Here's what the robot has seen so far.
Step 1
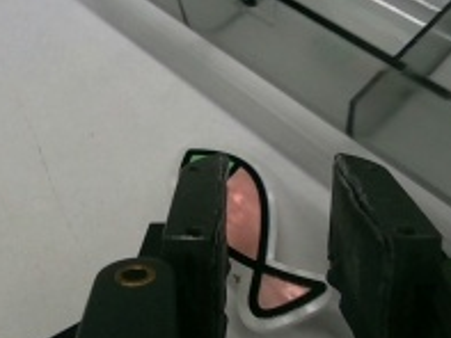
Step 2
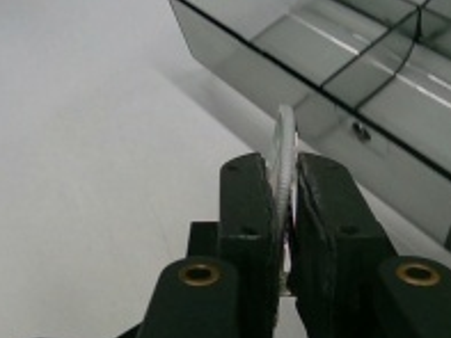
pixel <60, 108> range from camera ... 22 centimetres
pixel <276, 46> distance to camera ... 21 centimetres
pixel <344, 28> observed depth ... 20 centimetres
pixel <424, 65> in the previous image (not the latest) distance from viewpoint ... 13 centimetres
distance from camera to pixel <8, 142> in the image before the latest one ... 15 centimetres
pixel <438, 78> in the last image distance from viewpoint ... 18 centimetres
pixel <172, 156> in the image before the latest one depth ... 14 centimetres
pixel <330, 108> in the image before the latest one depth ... 13 centimetres
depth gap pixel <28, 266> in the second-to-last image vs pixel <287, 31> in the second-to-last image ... 2 centimetres
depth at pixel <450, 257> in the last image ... 14 centimetres
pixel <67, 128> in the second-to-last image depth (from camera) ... 15 centimetres
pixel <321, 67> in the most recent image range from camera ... 19 centimetres
